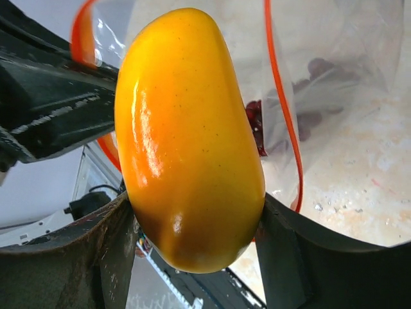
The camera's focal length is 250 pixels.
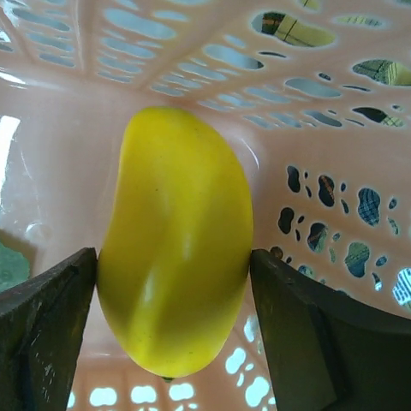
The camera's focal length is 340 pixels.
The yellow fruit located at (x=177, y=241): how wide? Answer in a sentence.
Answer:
My estimate is 58mm.
